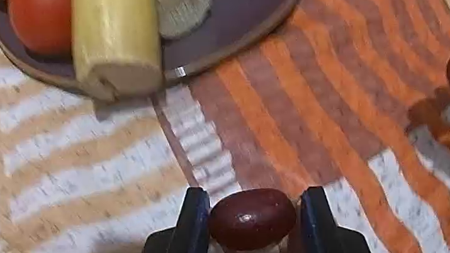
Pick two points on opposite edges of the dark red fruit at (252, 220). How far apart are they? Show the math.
True size ≈ 1.9 cm
Edge pixels: (247, 190), (257, 250)
Size in pixels = sqrt((257 - 247)^2 + (250 - 190)^2) = 61 px
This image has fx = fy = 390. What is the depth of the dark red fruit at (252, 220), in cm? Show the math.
Distance from the camera = focal length * true size / size in pixels = 390 * 1.9 / 61 = 12.1 cm
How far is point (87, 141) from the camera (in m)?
0.149
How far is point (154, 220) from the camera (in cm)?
13.6
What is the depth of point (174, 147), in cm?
14.9
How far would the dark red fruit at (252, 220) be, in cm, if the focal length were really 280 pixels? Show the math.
Distance from the camera = focal length * true size / size in pixels = 280 * 1.9 / 61 = 8.7 cm
